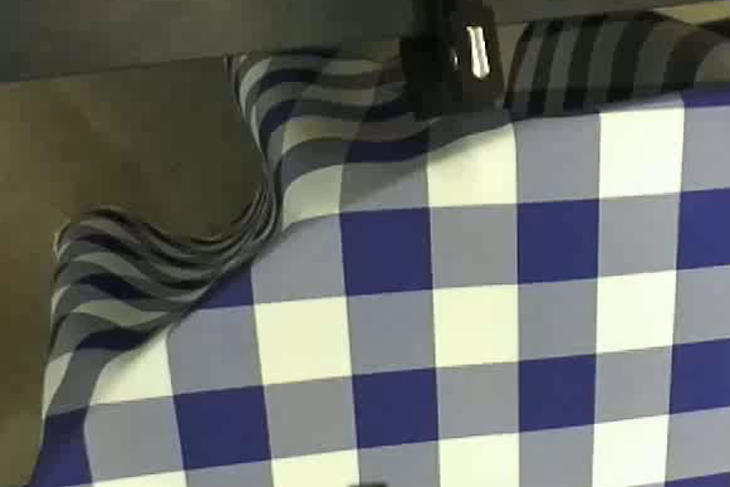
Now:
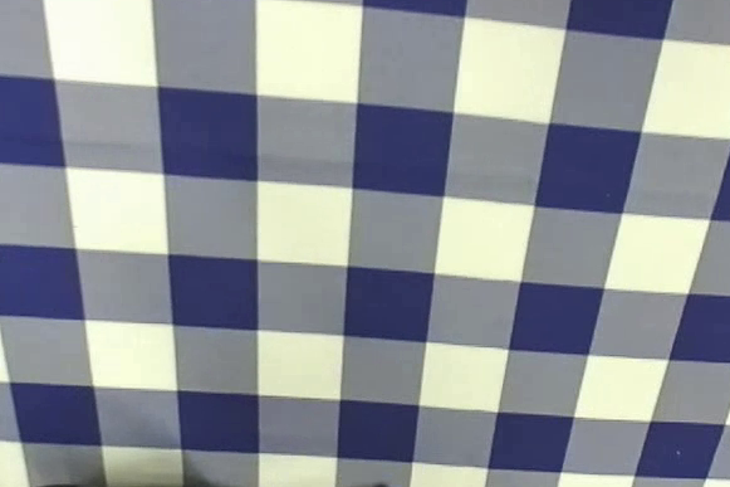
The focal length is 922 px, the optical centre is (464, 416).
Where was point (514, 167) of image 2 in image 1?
out of view
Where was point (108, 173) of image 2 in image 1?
out of view
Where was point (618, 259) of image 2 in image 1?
out of view
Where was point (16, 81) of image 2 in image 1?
out of view
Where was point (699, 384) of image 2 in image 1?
out of view
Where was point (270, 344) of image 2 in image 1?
out of view
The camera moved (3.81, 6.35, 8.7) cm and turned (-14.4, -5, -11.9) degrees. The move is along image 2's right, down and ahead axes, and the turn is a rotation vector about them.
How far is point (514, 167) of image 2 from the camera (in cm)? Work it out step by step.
Same point in image 1: out of view, so can't triangulate
Estimated depth ≈ 43.8 cm
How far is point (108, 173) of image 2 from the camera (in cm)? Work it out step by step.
Same point in image 1: out of view, so can't triangulate
Estimated depth ≈ 43.5 cm
